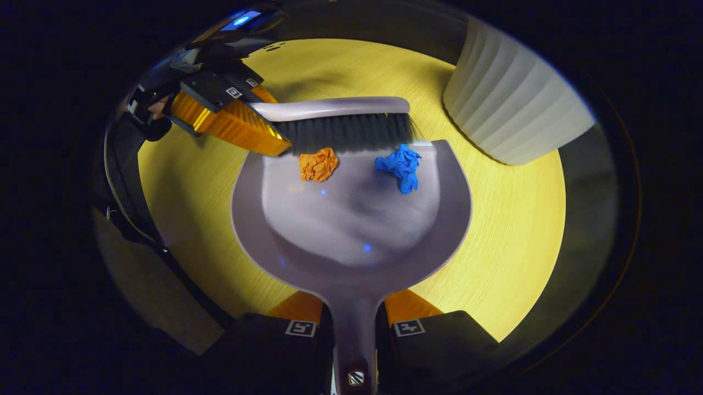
The range from the camera to the lilac dustpan at (351, 219) is 16.9 centimetres.
The 3D distance between the orange paper ball at (318, 164) and the blue paper ball at (402, 164) comes to 8.4 centimetres.
As the crow flies, the lilac dustpan at (351, 219) to the spot at pixel (352, 309) is 9.6 centimetres.
The segment joining the spot at pixel (373, 167) and the spot at pixel (354, 283) has a length of 12.9 centimetres.
Along the camera's viewing axis, the orange paper ball at (318, 164) is 17.2 centimetres out.
